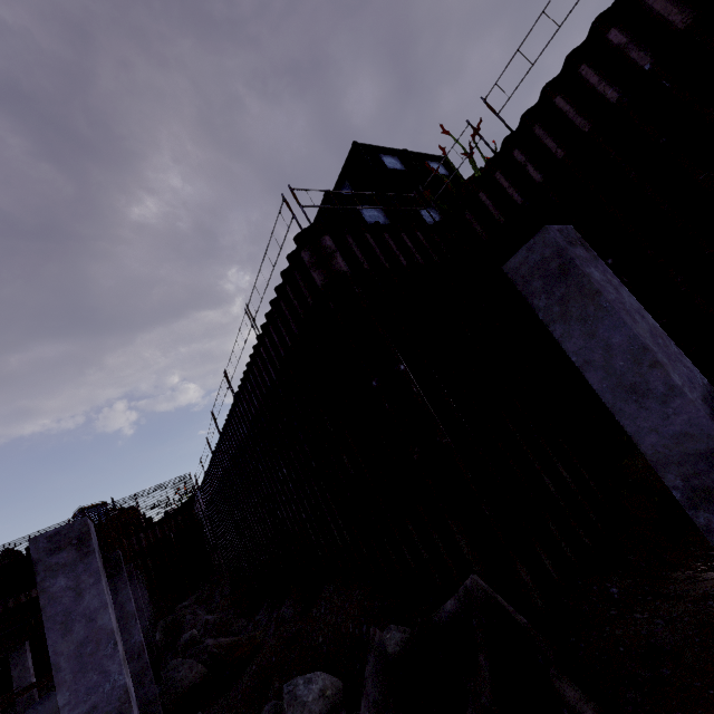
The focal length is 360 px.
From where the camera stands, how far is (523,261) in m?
3.83

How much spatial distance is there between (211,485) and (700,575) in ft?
65.9

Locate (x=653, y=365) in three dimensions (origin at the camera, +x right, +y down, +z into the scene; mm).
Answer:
(2611, 74, 3146)

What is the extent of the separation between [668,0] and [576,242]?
4.63 m

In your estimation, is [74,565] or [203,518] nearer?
[74,565]

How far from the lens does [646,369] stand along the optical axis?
3191 millimetres

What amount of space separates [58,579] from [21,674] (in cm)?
2061

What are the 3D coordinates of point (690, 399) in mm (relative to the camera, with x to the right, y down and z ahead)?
(2800, 361, 3002)

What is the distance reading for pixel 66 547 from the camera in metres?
4.60

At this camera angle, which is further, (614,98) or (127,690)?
(614,98)

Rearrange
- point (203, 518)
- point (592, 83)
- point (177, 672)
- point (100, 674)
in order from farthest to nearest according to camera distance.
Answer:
point (203, 518)
point (177, 672)
point (592, 83)
point (100, 674)

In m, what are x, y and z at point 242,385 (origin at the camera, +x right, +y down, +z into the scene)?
(-3.62, 0.90, 11.30)

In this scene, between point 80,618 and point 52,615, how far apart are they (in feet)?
0.98

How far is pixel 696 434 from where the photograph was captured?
3.02 m

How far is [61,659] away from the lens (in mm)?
4109

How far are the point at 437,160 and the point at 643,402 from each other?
13.9 meters

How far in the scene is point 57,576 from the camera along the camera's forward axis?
443 centimetres

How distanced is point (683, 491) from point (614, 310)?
171cm

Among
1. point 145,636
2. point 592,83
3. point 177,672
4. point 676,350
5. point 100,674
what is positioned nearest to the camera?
point 676,350

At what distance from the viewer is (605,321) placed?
3.36 m

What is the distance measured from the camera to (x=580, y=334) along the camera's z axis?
355cm

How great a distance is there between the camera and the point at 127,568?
12305 mm

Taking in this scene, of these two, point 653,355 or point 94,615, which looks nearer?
point 653,355
